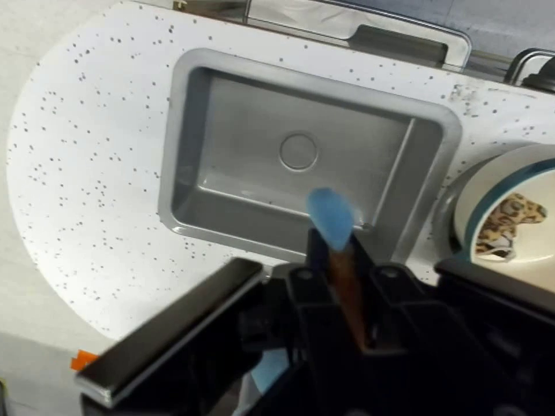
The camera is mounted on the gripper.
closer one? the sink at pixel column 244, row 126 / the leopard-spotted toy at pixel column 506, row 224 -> leopard-spotted toy
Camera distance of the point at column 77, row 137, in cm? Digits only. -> 40.2
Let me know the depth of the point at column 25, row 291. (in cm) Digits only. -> 122.4
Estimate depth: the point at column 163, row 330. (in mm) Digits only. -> 99
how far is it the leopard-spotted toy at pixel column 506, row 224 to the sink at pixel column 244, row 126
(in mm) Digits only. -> 256
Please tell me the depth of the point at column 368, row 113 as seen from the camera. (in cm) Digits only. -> 42.3
